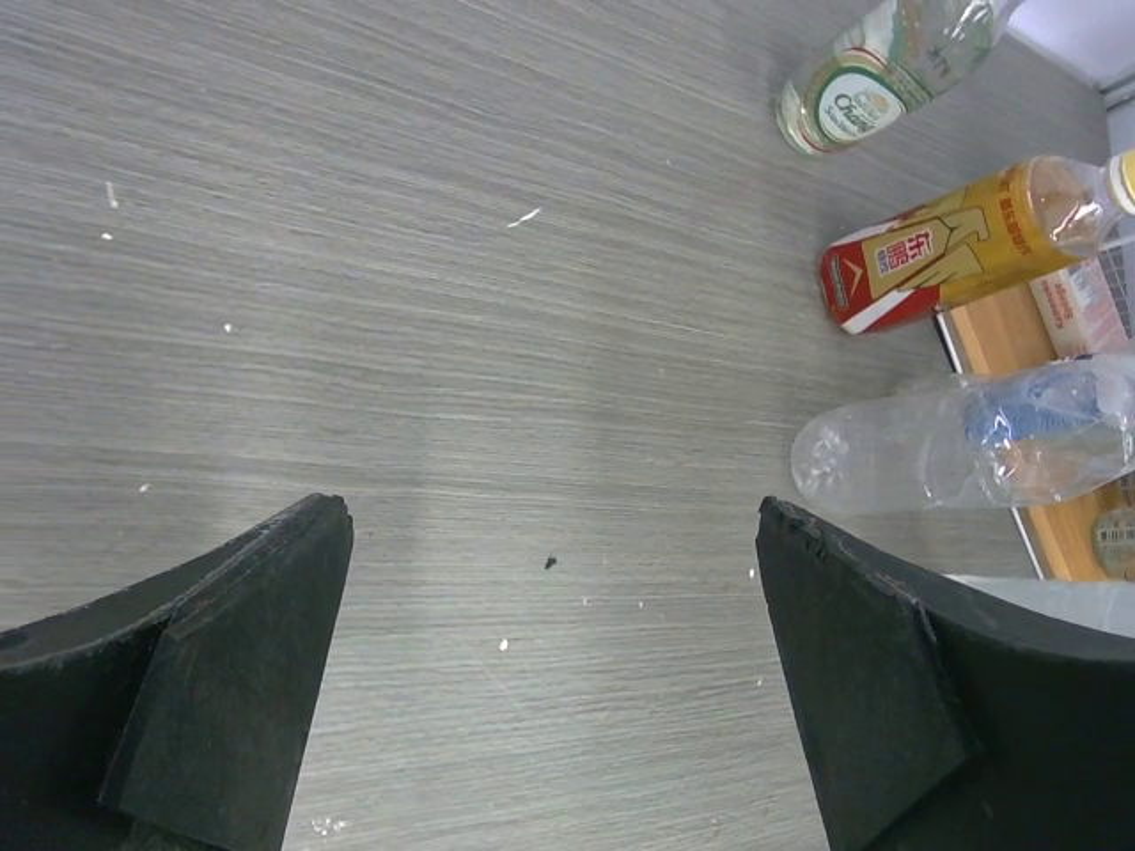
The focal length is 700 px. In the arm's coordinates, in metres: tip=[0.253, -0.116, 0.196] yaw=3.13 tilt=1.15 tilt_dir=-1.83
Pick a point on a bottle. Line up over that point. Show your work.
Bottle: pixel (1031, 220)
Spot straight below the gripper: (356, 547)
Error right in the image ≈ 0.297 m
Error up in the image ≈ 0.164 m
Image right, in the arm's axes = (cos(yaw), sin(yaw)) = (cos(3.13), sin(3.13)) = (-1.000, 0.012)
Image up, in the arm's axes = (-sin(yaw), cos(yaw)) = (-0.012, -1.000)
Move = error right × image right + error up × image up = 0.297 × (-1.000, 0.012) + 0.164 × (-0.012, -1.000) = (-0.299, -0.160) m
New position = tip + move = (0.253, -0.116) + (-0.299, -0.160) = (-0.046, -0.276) m
Distance to move = √((-0.299)² + (-0.160)²) = 0.339 m
Lined up to begin with (within 0.02 m)? 0.339 ≥ 0.02, so no
